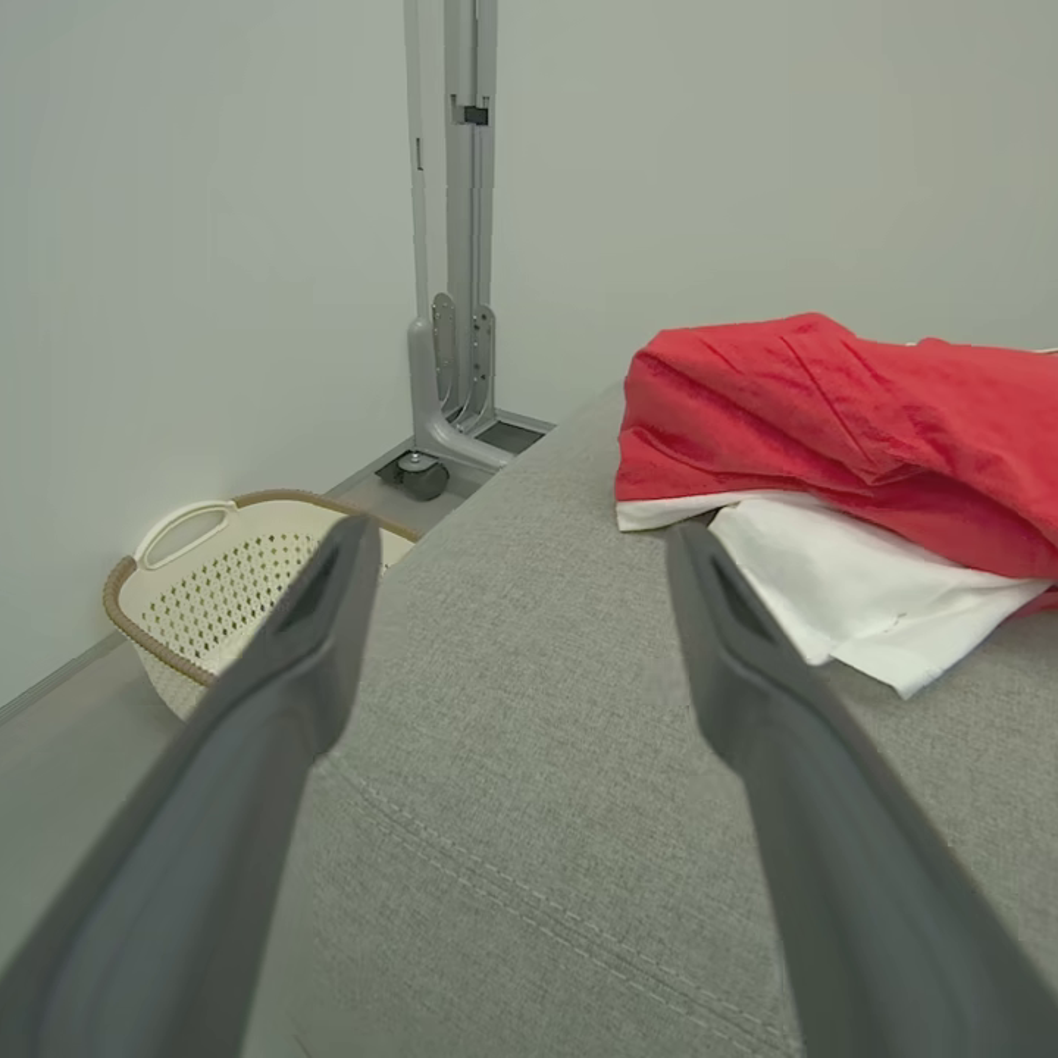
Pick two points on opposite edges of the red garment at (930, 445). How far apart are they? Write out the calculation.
True span ~ 8.0 cm
Edge pixels: (908, 538), (955, 344)
Span in pixels = sqrt((955 - 908)**2 + (538 - 344)**2) = 200 px
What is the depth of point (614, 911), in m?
0.22
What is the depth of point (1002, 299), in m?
0.70
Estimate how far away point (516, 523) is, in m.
0.36
